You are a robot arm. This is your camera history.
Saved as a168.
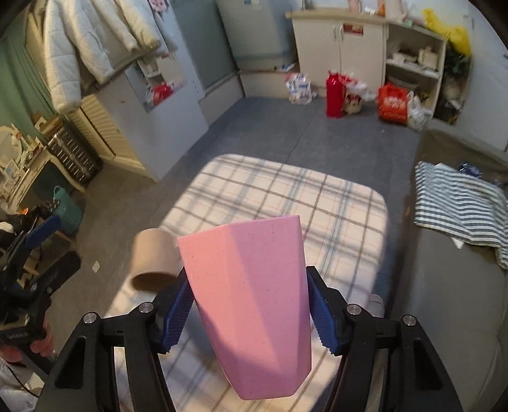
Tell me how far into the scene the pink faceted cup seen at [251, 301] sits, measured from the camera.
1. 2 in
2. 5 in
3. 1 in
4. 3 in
4
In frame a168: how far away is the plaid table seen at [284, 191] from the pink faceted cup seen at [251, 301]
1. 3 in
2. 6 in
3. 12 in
3
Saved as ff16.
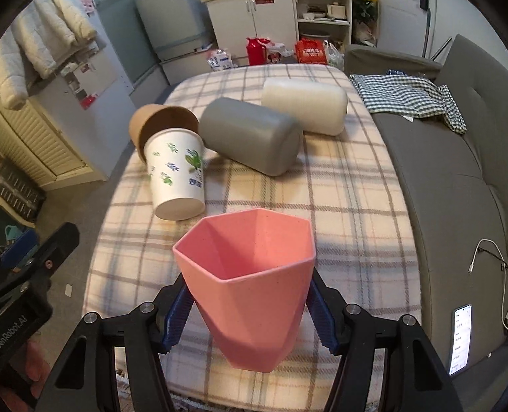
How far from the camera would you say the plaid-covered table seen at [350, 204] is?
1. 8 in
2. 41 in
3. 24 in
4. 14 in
1
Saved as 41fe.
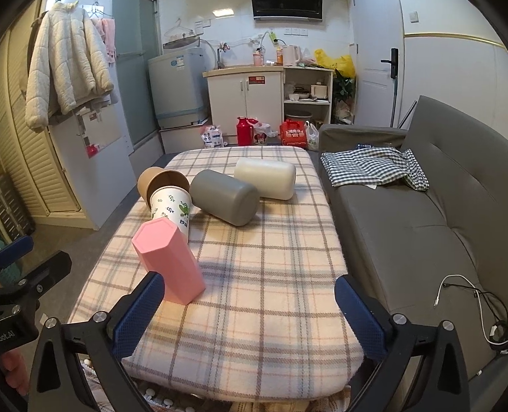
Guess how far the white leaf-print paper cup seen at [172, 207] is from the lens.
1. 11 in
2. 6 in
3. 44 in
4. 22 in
1
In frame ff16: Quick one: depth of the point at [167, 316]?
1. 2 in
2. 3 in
2
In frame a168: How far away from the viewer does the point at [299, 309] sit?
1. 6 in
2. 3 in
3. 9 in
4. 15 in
2
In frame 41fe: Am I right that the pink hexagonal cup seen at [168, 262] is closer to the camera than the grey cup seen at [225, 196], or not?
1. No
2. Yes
2
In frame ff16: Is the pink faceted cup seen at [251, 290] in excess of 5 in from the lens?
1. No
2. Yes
1
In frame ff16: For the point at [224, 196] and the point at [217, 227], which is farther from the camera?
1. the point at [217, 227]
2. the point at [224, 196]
2
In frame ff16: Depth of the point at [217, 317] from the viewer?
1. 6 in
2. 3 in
2
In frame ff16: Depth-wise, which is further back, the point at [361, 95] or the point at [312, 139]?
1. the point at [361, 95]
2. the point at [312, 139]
1
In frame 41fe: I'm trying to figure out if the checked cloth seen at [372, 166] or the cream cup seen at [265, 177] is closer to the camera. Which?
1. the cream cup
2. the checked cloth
1
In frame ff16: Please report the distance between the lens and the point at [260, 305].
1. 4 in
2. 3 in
2
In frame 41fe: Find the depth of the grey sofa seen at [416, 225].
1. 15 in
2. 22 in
2
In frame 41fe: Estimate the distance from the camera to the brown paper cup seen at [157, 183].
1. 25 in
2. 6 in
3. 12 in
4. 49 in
3
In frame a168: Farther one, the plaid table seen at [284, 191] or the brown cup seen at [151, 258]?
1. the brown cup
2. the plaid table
2
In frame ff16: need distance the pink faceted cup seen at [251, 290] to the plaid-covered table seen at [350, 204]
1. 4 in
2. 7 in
2
